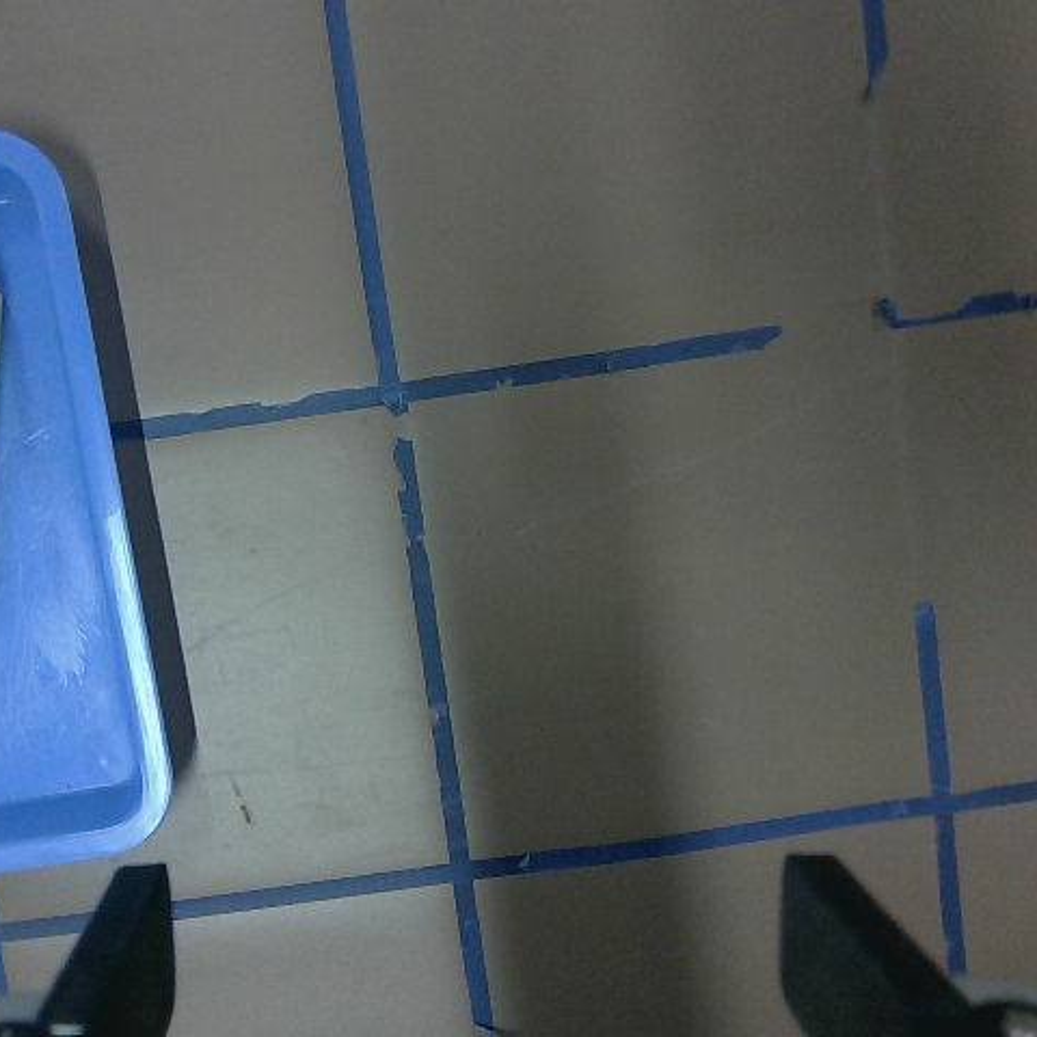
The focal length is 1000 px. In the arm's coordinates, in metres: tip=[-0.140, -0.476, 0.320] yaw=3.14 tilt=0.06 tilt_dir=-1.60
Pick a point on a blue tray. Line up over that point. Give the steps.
Blue tray: at (7, 750)
Spot straight below the gripper: (420, 603)
Offset right in the picture ≈ -0.204 m
Offset up in the picture ≈ -0.069 m
Picture right, in the arm's axes = (cos(yaw), sin(yaw)) = (cos(3.14), sin(3.14)) = (-1.000, 0.002)
Picture up, in the arm's axes = (-sin(yaw), cos(yaw)) = (-0.002, -1.000)
Move = offset right × picture right + offset up × picture up = -0.204 × (-1.000, 0.002) + (-0.069) × (-0.002, -1.000) = (0.204, 0.069) m
Goal = tip + move = (-0.140, -0.476) + (0.204, 0.069) = (0.064, -0.407) m
Distance to move = √(0.204² + 0.069²) = 0.215 m
Lined up before the move (within 0.02 m)? 0.215 ≥ 0.02, so no
